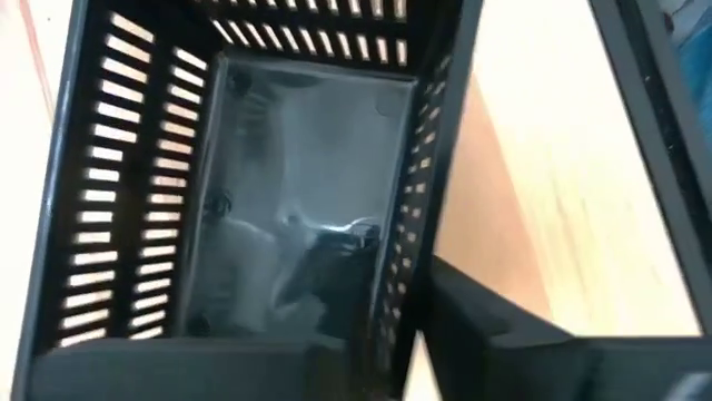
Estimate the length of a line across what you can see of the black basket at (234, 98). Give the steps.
Physical size ≈ 10.5 cm
Edge pixels: (43, 199), (441, 199)
Apparent size = 441 - 43 = 398 px
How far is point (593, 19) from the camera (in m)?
0.133
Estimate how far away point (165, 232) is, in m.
0.134
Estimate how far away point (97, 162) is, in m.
0.105
